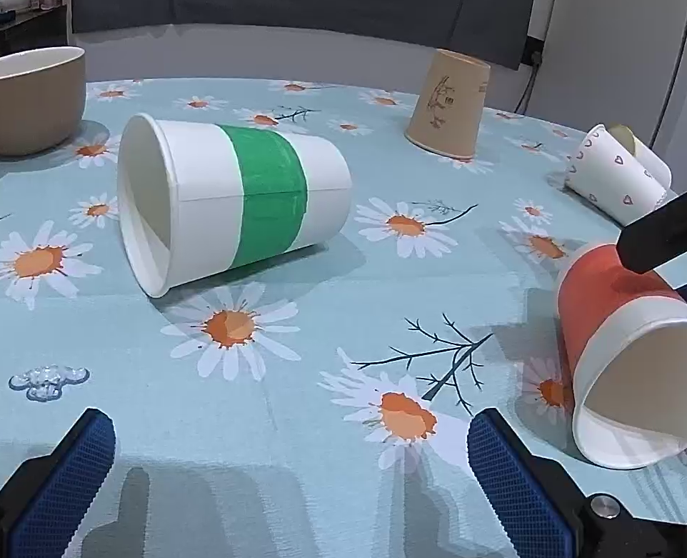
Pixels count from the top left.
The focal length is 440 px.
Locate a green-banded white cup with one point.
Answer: (230, 203)
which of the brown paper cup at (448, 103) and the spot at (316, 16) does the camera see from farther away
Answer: The spot at (316, 16).
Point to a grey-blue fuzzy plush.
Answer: No grey-blue fuzzy plush in this image.
